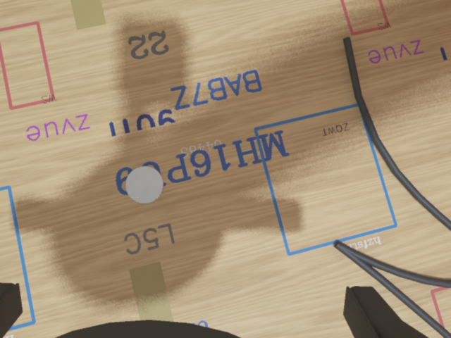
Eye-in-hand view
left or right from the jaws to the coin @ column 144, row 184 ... left
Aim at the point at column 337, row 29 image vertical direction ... up
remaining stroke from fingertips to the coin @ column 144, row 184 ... 9.8 cm
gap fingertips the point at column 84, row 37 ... 17.2 cm
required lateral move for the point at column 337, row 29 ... right
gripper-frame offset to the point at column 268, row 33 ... right: 4.1 cm, then up: 8.9 cm, then forward: 13.9 cm
